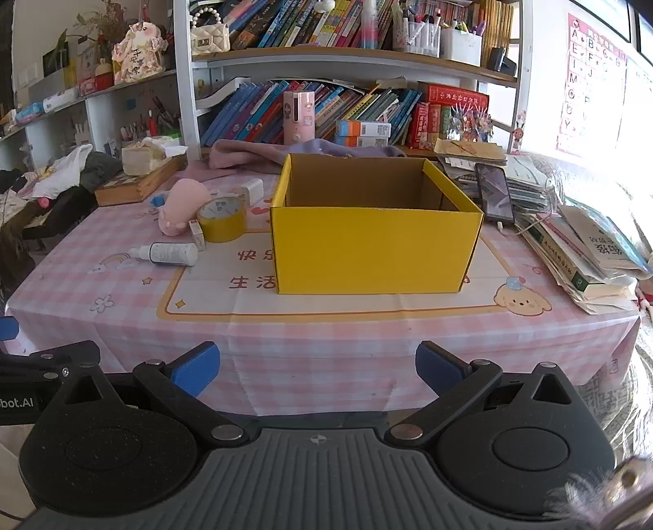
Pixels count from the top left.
**Question:** Which of the surface at (409, 184) and the surface at (330, 123) is at the greater distance from the camera?
**Answer:** The surface at (330, 123).

**Question:** From the camera, how far is the surface at (213, 306)?
**Answer:** Approx. 36.1 centimetres.

**Question:** I'm wondering how far the surface at (246, 103) is from the surface at (409, 184).
**Answer:** Approx. 56.3 centimetres.

**Question:** From where this photo was taken, how far away is the surface at (392, 394)?
**Answer:** Approx. 39.4 centimetres.

**Question:** Please report the distance between the lens and the surface at (246, 103).
**Answer:** Approx. 77.3 centimetres.

